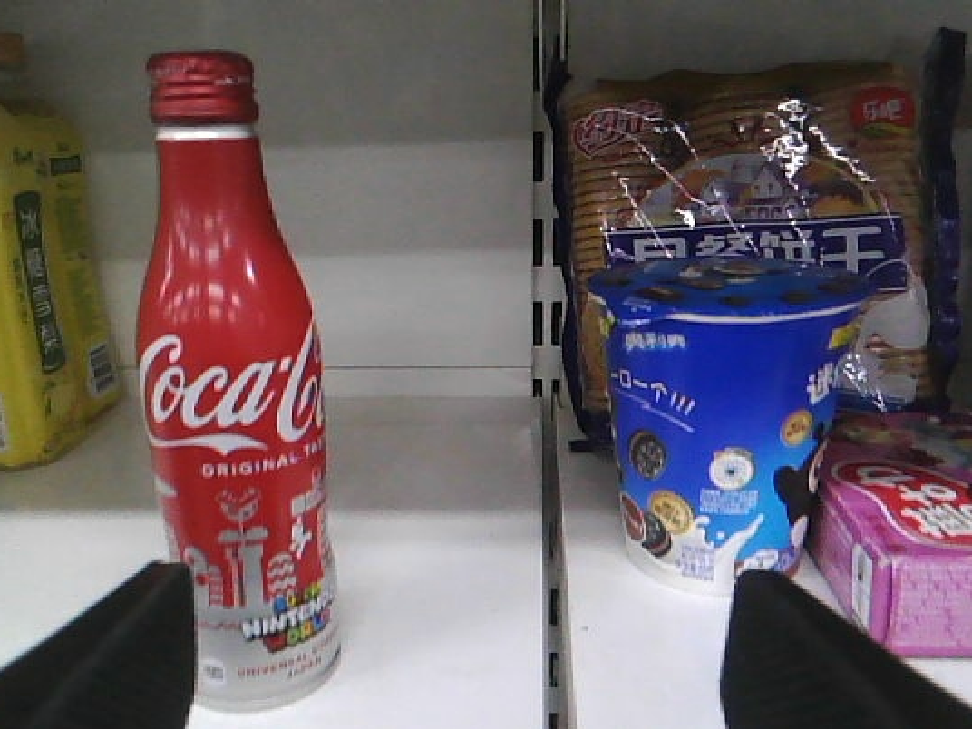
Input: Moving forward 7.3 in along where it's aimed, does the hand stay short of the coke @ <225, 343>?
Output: no
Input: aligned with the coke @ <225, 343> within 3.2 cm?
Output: no
